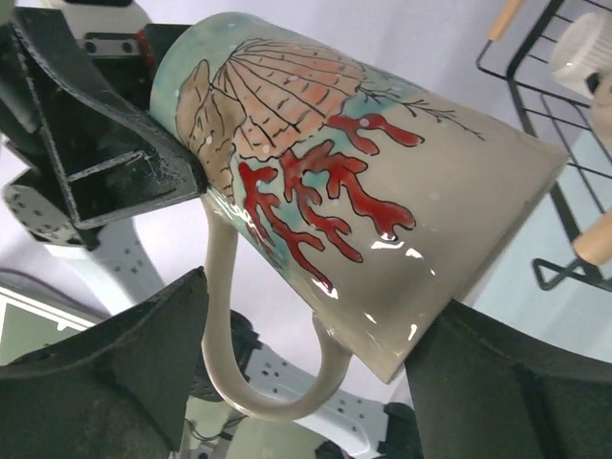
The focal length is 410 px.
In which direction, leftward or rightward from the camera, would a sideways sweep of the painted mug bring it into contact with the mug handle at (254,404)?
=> Leftward
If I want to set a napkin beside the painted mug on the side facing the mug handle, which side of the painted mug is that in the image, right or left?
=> Left
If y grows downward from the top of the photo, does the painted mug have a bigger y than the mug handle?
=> No
